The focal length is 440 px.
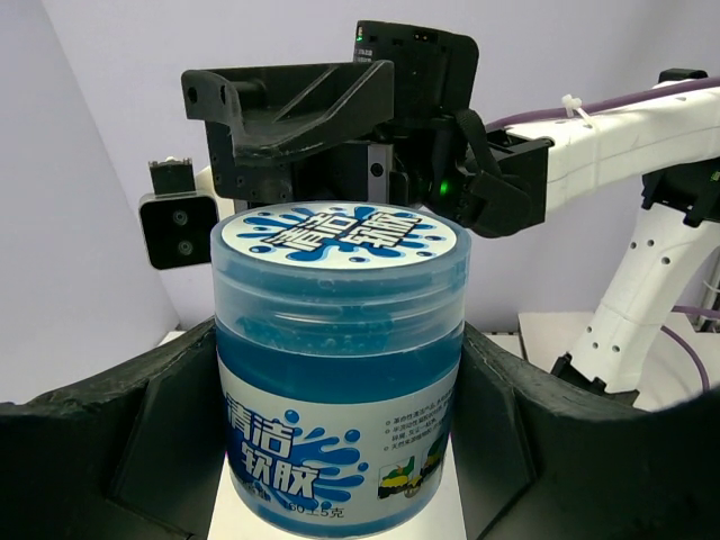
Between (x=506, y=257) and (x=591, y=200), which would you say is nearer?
(x=591, y=200)

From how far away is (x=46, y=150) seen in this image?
66.0 centimetres

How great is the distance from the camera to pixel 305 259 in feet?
0.292

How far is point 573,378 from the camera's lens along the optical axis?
1.628 ft

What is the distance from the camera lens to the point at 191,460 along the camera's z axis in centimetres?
10.8

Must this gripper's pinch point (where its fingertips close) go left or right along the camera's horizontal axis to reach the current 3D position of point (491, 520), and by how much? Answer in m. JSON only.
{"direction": "right", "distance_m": 0.035}

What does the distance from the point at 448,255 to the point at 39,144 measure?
76.6cm

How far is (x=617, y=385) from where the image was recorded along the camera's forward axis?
463 mm

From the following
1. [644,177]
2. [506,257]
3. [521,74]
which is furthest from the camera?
[506,257]

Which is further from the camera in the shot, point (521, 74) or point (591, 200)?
point (591, 200)

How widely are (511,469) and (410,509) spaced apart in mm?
38

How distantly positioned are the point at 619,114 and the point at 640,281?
188 mm

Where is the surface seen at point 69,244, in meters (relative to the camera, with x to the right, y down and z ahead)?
(-0.463, -0.047, 0.697)

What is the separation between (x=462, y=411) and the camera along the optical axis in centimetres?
12.2

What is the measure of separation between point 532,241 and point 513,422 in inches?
27.73

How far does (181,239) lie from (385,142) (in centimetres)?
13.6

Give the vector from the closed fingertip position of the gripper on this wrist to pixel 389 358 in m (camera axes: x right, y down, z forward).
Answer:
(0.012, 0.001, -0.058)

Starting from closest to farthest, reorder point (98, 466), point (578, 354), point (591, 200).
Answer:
point (98, 466) → point (578, 354) → point (591, 200)

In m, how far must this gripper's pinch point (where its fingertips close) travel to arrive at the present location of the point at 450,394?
0.049

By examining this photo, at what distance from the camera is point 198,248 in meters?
0.263

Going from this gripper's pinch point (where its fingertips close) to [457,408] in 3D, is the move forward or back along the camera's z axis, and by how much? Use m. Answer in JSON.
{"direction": "back", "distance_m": 0.023}

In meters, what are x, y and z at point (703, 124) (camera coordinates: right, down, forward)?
(0.263, -0.115, 0.335)

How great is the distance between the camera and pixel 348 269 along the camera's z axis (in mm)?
85

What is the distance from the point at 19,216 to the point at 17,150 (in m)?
0.094

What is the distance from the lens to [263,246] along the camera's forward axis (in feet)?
0.312

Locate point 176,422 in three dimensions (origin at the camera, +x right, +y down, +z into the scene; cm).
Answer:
(-4.2, 3.4, 10.0)
